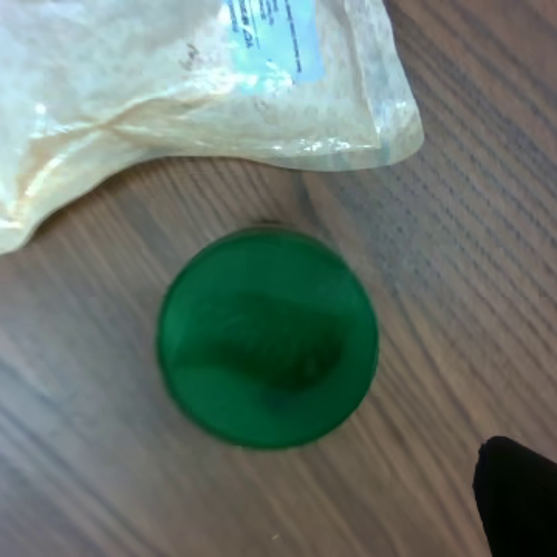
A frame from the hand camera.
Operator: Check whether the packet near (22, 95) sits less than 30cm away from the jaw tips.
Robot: Yes.
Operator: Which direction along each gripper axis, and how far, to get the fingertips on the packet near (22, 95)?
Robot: Left: 8.8cm, up: 5.4cm, forward: 14.2cm.
